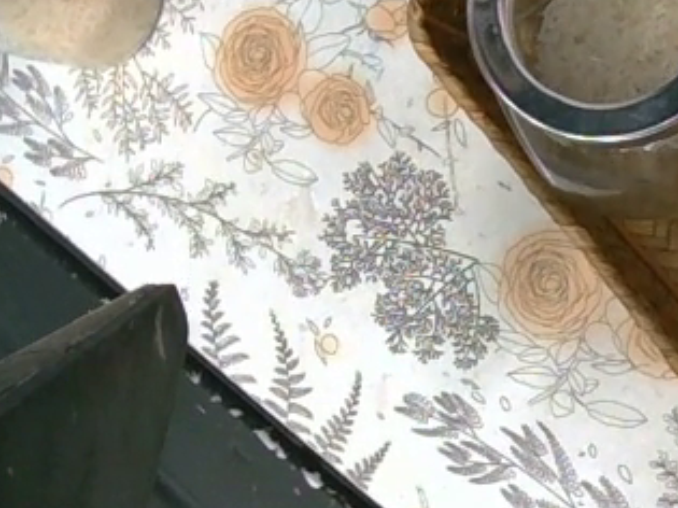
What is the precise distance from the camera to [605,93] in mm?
218

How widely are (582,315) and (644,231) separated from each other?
37 millimetres

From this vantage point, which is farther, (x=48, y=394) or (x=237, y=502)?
(x=237, y=502)

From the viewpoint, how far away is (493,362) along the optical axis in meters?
0.34

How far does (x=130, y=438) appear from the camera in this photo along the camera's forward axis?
130mm

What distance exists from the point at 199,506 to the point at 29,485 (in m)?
0.30

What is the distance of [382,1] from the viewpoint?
1.140 ft

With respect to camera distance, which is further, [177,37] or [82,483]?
[177,37]

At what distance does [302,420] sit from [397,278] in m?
0.07

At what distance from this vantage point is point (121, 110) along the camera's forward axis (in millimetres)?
401

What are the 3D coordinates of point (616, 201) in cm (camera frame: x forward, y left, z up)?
(24.8, -7.6, 1.4)

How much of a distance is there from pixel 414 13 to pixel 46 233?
223mm

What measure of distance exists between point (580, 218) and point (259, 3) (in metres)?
0.17

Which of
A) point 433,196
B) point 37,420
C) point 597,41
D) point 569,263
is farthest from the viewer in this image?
point 433,196

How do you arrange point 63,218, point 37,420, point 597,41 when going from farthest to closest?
point 63,218 → point 597,41 → point 37,420

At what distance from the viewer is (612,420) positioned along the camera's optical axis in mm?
317

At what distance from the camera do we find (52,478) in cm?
10.5

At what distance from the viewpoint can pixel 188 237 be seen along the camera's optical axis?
1.276 feet

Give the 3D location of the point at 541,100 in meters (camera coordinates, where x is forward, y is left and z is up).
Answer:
(0.217, -0.048, 0.037)

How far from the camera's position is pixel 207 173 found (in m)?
0.38

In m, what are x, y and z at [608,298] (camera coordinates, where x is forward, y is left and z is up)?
(0.316, -0.093, -0.015)

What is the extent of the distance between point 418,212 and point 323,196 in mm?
39

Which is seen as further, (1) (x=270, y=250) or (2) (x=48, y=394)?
(1) (x=270, y=250)
